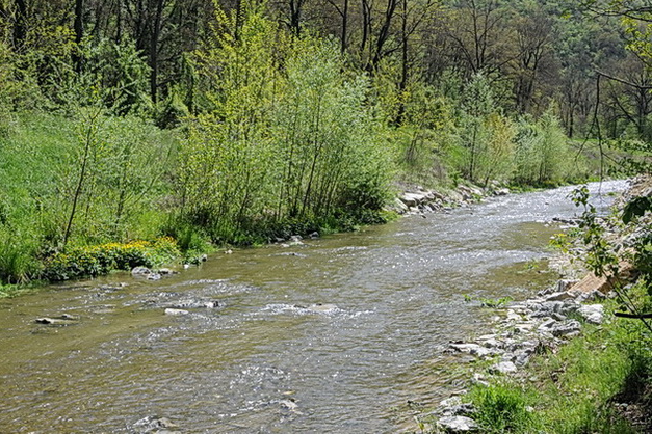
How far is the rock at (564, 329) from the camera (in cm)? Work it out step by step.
Edges: (551, 333), (581, 325)
Physical span ≈ 39.4 cm
Span in pixels = sqrt((581 - 551)^2 + (333 - 325)^2) = 31 px
Focal length ≈ 600 px
Distance from the camera = focal length * physical span / span in pixels = 600 * 39.4 / 31 = 762.6 cm
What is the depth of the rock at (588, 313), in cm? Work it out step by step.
Edges: (577, 311), (603, 311)
Physical span ≈ 35.8 cm
Span in pixels = 603 - 577 = 26 px
Distance from the camera = focal length * physical span / span in pixels = 600 * 35.8 / 26 = 826.2 cm
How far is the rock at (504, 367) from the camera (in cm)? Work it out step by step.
Edges: (489, 369), (517, 369)
Physical span ≈ 31.8 cm
Span in pixels = 517 - 489 = 28 px
Distance from the camera = focal length * physical span / span in pixels = 600 * 31.8 / 28 = 681.4 cm
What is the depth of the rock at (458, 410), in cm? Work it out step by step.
Edges: (442, 410), (475, 414)
Physical span ≈ 31.5 cm
Span in pixels = sqrt((475 - 442)^2 + (414 - 410)^2) = 33 px
Distance from the camera = focal length * physical span / span in pixels = 600 * 31.5 / 33 = 572.7 cm
